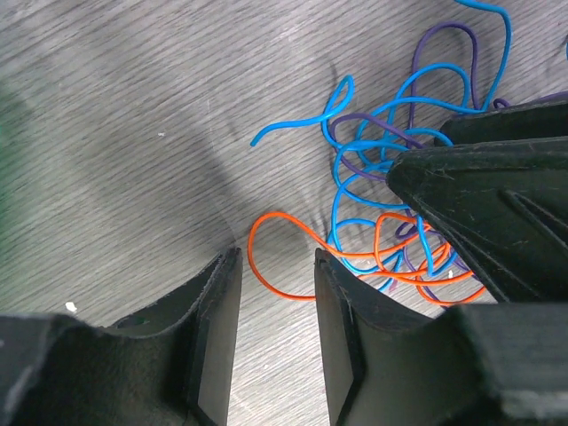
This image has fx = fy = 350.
Q1. is pixel (356, 33) nearer to camera compared to pixel (244, 261)
(Y/N)
A1. Y.

Q2. Looking at this photo, what's the depth of pixel (208, 100)?
A2. 12.6 centimeters.

Q3. How much is the distance from pixel (106, 16) to pixel (356, 33)?
A3. 8.6 centimeters.

Q4. Between pixel (108, 94) and pixel (208, 100), what's the distance?
A4. 3.3 centimeters.

Q5. depth of pixel (108, 94)
A5. 11.8 centimeters.

